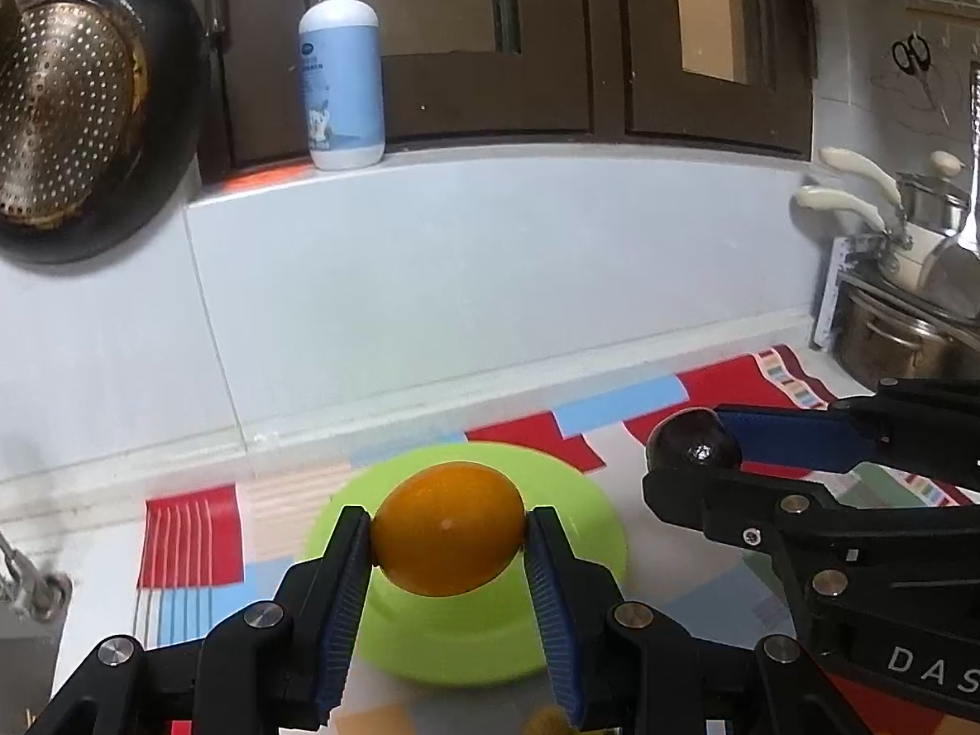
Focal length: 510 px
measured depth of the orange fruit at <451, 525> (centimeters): 11.0
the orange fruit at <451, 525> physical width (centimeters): 3.7
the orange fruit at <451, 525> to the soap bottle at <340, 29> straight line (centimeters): 33.8
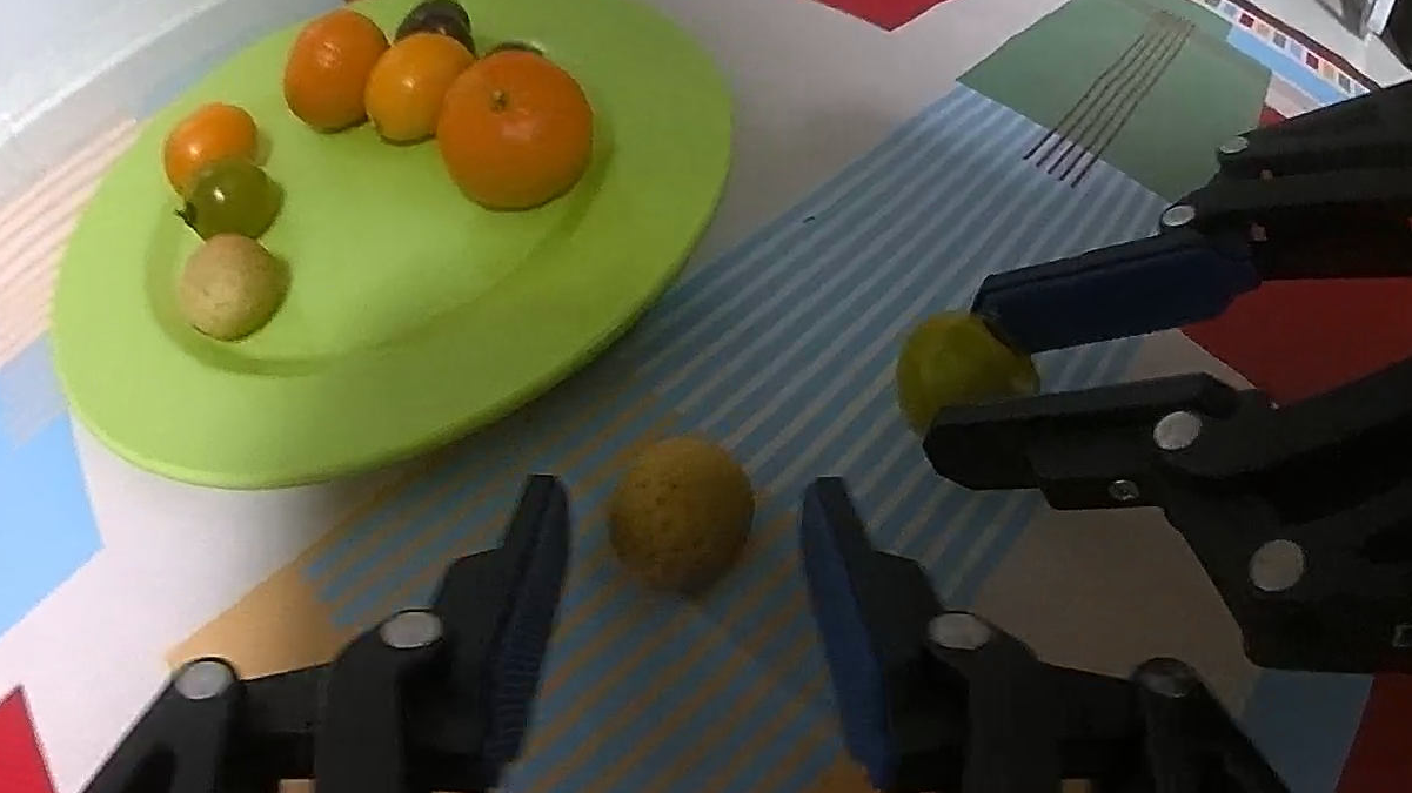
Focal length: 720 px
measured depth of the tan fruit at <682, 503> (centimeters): 11.8
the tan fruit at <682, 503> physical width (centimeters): 2.4
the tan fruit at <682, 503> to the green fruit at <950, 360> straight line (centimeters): 5.3
